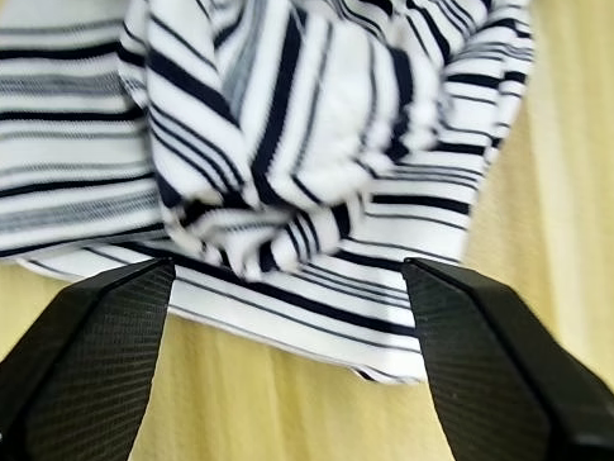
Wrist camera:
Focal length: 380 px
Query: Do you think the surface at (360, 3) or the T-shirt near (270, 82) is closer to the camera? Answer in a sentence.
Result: Looking at the surface at (360, 3) and the T-shirt near (270, 82), what sits nearer the lens is the T-shirt near (270, 82).
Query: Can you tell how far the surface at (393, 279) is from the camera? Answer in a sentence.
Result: From the viewpoint of this photo, the surface at (393, 279) is 130 millimeters away.
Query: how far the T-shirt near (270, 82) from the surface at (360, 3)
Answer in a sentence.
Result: Measured point to point, the T-shirt near (270, 82) and the surface at (360, 3) are 55 millimeters apart.
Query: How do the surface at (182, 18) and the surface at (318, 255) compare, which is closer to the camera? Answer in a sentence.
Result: Of the surface at (182, 18) and the surface at (318, 255), the lower depth value goes to the surface at (182, 18).
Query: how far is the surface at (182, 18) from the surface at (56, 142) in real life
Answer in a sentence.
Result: The direct distance between the surface at (56, 142) and the surface at (182, 18) works out to 62 millimeters.
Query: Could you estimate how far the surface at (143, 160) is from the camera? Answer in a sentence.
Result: Judging by eye, the surface at (143, 160) is 127 millimeters from the camera.
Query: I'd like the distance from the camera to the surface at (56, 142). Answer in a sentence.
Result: The distance from the camera to the surface at (56, 142) is 128 millimeters.
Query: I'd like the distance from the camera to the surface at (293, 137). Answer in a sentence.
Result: The surface at (293, 137) has a depth from the camera of 110 millimeters.
